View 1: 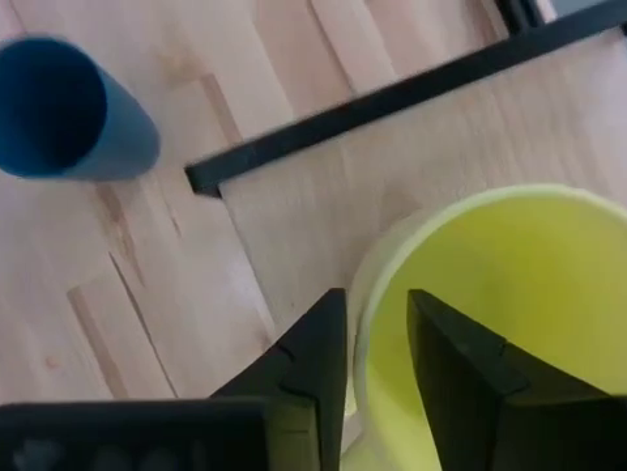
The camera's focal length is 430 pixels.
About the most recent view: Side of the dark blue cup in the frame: left.
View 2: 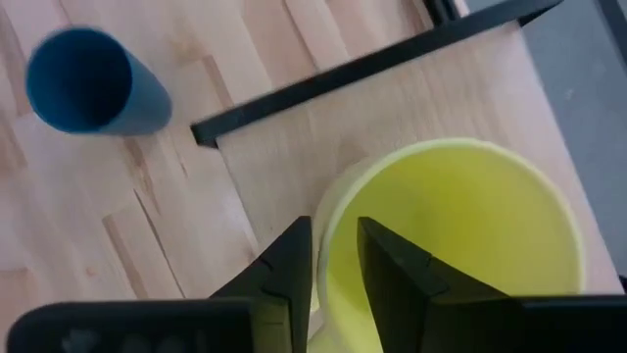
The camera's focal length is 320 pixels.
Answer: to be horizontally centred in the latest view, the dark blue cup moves right.
